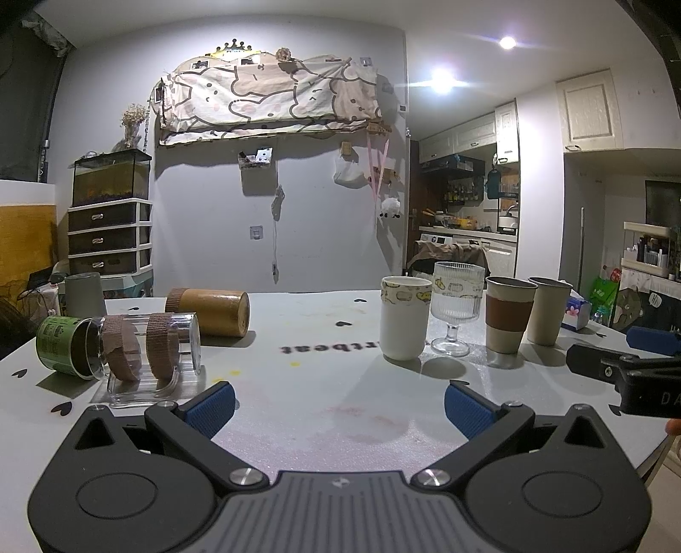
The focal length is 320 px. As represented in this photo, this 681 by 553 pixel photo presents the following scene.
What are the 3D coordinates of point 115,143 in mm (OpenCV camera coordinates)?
(-996, -739, 1002)

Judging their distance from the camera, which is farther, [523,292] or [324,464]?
[523,292]

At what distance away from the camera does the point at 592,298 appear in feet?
5.43

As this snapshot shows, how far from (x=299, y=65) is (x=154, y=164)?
76.2cm

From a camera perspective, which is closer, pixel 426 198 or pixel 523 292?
pixel 523 292

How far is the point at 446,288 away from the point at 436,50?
1.73 meters

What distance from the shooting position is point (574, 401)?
28.2 cm

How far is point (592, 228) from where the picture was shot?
1.57 meters

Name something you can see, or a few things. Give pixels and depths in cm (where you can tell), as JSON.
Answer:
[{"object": "brown sleeve", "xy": [509, 314], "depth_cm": 40.4}, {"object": "table", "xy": [319, 340], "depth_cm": 47.0}, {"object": "grey cup", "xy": [83, 294], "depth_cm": 34.8}, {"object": "ribbed glass goblet", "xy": [456, 306]}, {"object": "brown bamboo-look cup", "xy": [208, 312], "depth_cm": 43.1}, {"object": "blue tissue pack", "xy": [577, 312], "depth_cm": 49.8}]

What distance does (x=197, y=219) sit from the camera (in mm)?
1200

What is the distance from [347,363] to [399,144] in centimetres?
123.6

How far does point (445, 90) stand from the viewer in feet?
5.94

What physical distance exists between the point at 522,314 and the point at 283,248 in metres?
1.08

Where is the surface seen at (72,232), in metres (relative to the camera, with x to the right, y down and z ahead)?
(-1.027, -0.301, 0.876)

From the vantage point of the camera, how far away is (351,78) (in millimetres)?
1124

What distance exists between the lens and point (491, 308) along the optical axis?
1.390ft

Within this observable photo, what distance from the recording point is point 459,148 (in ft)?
8.55
